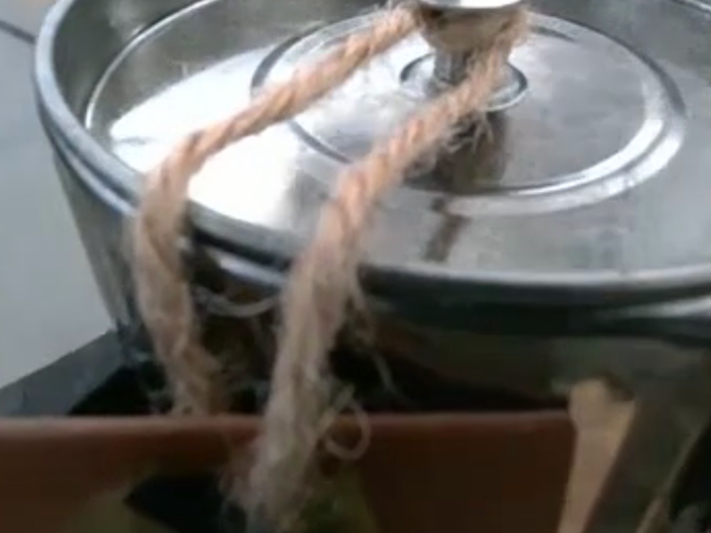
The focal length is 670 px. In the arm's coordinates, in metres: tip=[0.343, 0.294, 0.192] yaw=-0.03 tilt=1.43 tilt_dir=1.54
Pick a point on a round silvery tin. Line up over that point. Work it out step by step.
Round silvery tin: at (536, 149)
Going straight down, the gripper lands at: (436, 335)
Gap right in the picture ≈ 0.014 m
Gap up in the picture ≈ 0.006 m
Picture right, in the arm's axes = (cos(yaw), sin(yaw)) = (cos(-0.03), sin(-0.03)) = (1.000, -0.030)
Picture up, in the arm's axes = (-sin(yaw), cos(yaw)) = (0.030, 1.000)
Move = gap right × picture right + gap up × picture up = 0.014 × (1.000, -0.030) + 0.006 × (0.030, 1.000) = (0.014, 0.006) m
Goal = tip + move = (0.343, 0.294) + (0.014, 0.006) = (0.357, 0.300) m
Distance to move = √(0.014² + 0.006²) = 0.015 m
Lined up before the move (within 0.02 m)? 0.015 < 0.02, so yes
